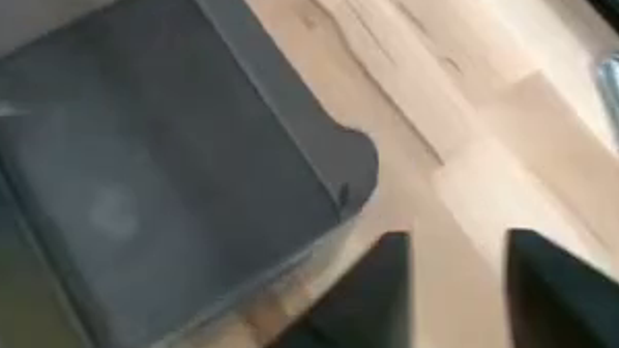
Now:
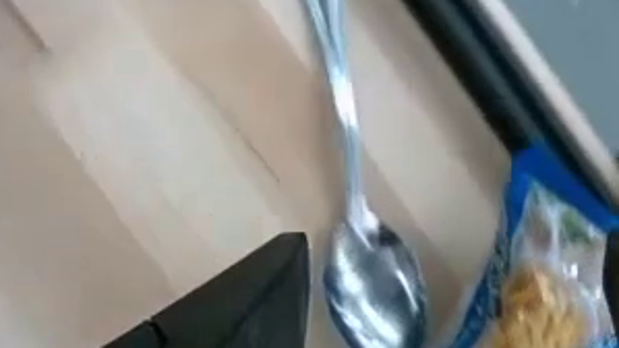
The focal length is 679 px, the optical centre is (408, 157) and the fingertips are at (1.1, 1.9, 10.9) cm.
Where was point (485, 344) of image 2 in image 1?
out of view
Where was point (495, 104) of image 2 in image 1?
out of view
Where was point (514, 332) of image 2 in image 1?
out of view
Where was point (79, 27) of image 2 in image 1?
[460, 144]
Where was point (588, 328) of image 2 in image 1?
out of view
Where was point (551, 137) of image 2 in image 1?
out of view
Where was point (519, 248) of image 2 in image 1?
out of view
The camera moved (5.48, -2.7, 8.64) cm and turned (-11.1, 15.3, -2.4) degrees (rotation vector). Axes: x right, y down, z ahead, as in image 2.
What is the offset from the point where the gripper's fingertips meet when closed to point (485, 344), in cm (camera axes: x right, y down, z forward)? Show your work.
In image 1: out of view, so can't triangulate
Depth ≈ 22.3 cm
Right of the camera = (x − centre x) × depth / focal length = (485 − 408) × 22.3 / 679 = 2.5 cm
Down from the camera = (y − centre y) × depth / focal length = (344 − 157) × 22.3 / 679 = 6.1 cm
From the fingertips = (right, down, depth) − fingertips = (2.5, 6.1, 22.3) − (1.1, 1.9, 10.9) = (1.4, 4.2, 11.4) cm
Is that point where the fingertips would close? no
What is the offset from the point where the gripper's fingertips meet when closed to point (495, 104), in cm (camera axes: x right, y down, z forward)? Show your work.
In image 1: out of view, so can't triangulate
Depth ≈ 28.4 cm
Right of the camera = (x − centre x) × depth / focal length = (495 − 408) × 28.4 / 679 = 3.6 cm
Down from the camera = (y − centre y) × depth / focal length = (104 − 157) × 28.4 / 679 = -2.2 cm
From the fingertips = (right, down, depth) − fingertips = (3.6, -2.2, 28.4) − (1.1, 1.9, 10.9) = (2.5, -4.1, 17.5) cm
Is that point where the fingertips would close? no
